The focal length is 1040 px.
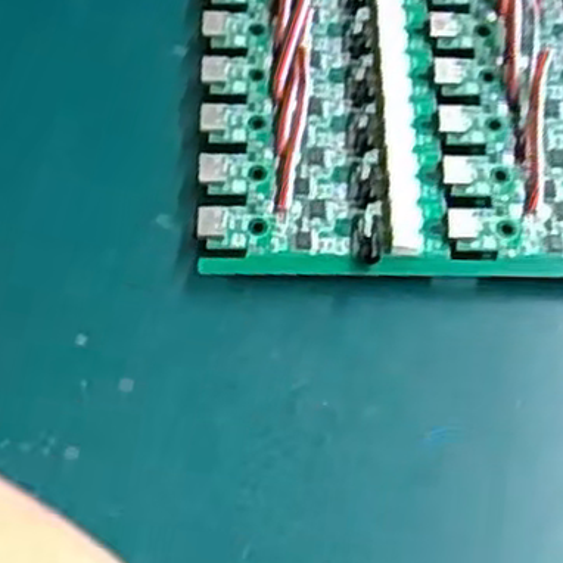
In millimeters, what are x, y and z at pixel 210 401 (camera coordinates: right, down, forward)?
(-17, 29, 252)

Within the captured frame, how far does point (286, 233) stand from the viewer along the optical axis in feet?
0.871

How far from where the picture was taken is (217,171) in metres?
0.272

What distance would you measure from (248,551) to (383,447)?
41 mm

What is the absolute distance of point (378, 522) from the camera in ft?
0.792

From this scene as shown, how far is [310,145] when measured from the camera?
0.277 m

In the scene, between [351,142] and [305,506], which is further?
[351,142]

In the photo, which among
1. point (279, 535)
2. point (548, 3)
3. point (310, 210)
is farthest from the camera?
point (548, 3)

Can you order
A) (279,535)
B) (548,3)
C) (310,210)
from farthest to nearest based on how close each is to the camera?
(548,3), (310,210), (279,535)

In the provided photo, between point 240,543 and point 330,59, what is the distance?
133mm

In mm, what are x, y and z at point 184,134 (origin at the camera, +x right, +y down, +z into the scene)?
(-26, -40, 281)

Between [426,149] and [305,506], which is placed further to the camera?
[426,149]

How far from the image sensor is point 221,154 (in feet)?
0.898

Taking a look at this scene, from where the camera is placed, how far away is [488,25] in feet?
0.970

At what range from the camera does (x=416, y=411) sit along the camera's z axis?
0.254 meters

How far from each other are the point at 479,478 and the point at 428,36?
123mm

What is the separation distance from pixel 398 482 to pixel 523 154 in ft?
0.306

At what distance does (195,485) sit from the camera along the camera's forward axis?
0.799ft

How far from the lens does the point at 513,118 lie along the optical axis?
28.2 cm

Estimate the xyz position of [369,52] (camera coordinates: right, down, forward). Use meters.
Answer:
(0.024, -0.062, 0.287)

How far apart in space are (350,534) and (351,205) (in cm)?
8.3

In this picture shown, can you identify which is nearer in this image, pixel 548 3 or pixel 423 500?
pixel 423 500

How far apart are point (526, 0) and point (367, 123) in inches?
2.45
